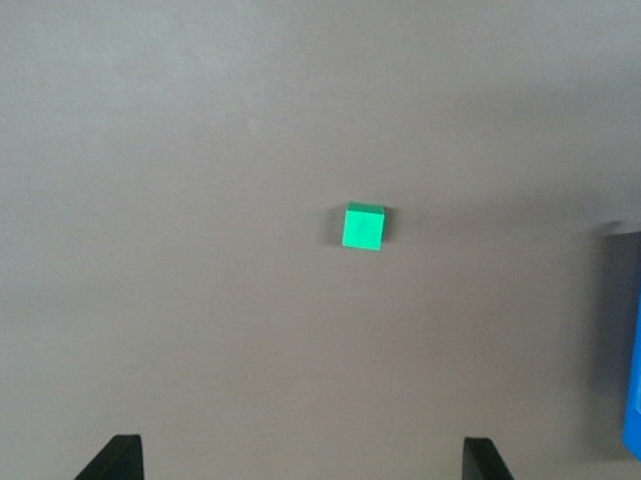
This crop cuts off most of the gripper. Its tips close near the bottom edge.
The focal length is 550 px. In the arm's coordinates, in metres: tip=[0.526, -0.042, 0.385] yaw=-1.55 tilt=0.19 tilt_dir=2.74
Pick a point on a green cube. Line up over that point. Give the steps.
Green cube: at (363, 225)
Spot straight below the gripper: (356, 232)
Gap right in the image ≈ 0.007 m
Gap up in the image ≈ 0.008 m
Image right, in the arm's axes = (cos(yaw), sin(yaw)) = (cos(-1.55), sin(-1.55)) = (0.021, -1.000)
Image up, in the arm's axes = (-sin(yaw), cos(yaw)) = (1.000, 0.021)
Move = gap right × image right + gap up × image up = 0.007 × (0.021, -1.000) + 0.008 × (1.000, 0.021) = (0.008, -0.007) m
New position = tip + move = (0.526, -0.042) + (0.008, -0.007) = (0.534, -0.049) m
Distance to move = √(0.008² + (-0.007)²) = 0.011 m
Lined up before the move (within 0.02 m)? 0.011 < 0.02, so yes
